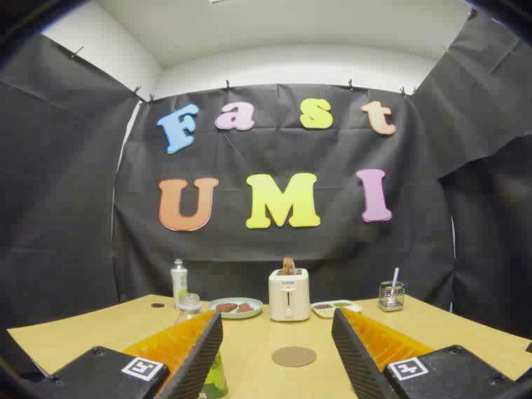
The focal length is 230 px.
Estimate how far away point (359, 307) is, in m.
0.675
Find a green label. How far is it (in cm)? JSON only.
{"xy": [214, 381], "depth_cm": 21.8}
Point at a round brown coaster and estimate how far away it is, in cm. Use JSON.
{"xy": [294, 356], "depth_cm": 39.5}
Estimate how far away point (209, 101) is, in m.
1.137
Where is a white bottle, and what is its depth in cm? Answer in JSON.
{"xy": [179, 281], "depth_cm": 71.0}
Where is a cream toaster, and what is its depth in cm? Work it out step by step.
Location: (289, 294)
Edges: (269, 294), (309, 294)
Size in pixels = 309 - 269 = 40 px
Physical size ≈ 11.8 cm
Depth = focal length · physical size / size in pixels = 230 · 11.8 / 40 = 67.8 cm
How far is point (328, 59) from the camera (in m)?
1.216
